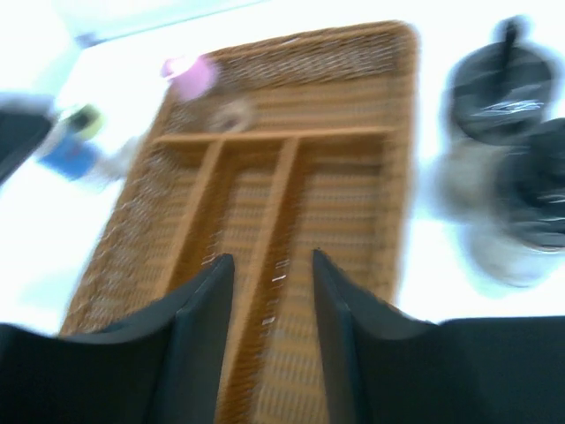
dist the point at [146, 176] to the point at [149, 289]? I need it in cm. Approximately 12.5 cm.
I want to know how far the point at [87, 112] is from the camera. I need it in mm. Approximately 389 mm.
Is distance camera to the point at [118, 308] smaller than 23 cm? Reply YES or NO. NO.
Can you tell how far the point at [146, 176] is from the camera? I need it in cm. Approximately 38.8 cm.
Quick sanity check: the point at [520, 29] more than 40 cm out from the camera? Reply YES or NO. NO.
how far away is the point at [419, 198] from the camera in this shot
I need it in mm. Approximately 306 mm.
